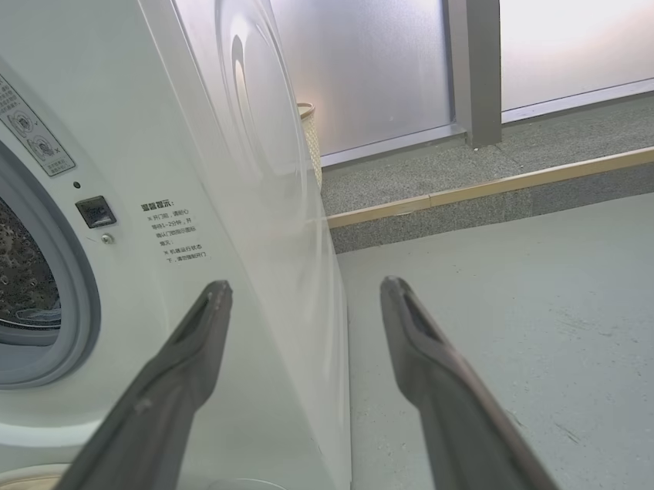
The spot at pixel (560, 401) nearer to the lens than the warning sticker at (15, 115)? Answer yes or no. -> no
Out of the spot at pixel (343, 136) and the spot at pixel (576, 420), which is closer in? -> the spot at pixel (576, 420)
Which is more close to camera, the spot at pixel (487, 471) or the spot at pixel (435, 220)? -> the spot at pixel (487, 471)
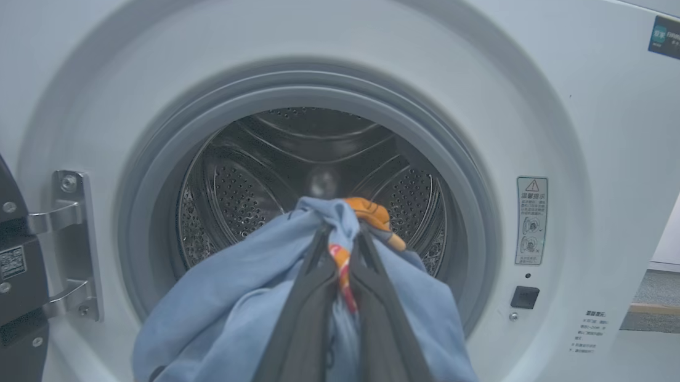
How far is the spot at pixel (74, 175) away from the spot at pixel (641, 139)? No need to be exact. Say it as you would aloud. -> seventeen inches
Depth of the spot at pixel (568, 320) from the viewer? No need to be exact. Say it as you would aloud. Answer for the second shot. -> ten inches
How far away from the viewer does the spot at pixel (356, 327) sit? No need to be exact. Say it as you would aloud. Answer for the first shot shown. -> thirty-one inches
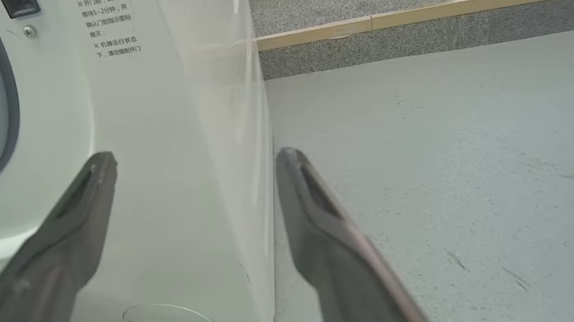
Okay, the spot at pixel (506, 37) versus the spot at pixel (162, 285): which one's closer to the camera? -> the spot at pixel (162, 285)
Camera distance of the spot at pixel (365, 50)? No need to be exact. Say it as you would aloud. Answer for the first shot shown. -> forty-three inches
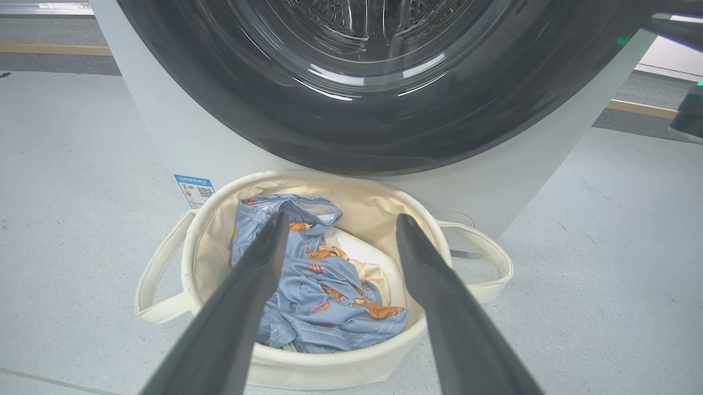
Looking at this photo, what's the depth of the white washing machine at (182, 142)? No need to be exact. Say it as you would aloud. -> sixteen inches
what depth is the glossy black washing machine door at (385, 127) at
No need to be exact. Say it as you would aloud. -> twelve inches
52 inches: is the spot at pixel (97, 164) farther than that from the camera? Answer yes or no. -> no
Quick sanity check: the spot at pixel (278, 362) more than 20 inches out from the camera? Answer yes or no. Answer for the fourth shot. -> no
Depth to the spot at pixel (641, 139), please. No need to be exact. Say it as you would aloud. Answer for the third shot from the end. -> nine inches
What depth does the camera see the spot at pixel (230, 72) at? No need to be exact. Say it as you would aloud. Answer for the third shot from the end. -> nine inches
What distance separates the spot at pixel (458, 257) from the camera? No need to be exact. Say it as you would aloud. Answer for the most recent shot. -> twenty-two inches
